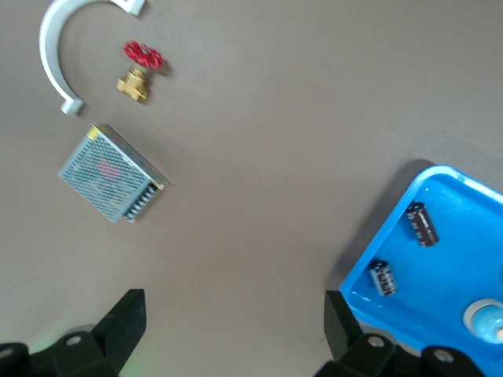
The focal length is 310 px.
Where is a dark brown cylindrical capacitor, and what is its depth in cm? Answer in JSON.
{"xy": [427, 236], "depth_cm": 43.6}
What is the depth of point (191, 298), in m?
0.526
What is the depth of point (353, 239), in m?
0.478
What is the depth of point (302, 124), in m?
0.444
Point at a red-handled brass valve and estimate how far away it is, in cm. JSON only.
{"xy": [145, 58], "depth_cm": 40.1}
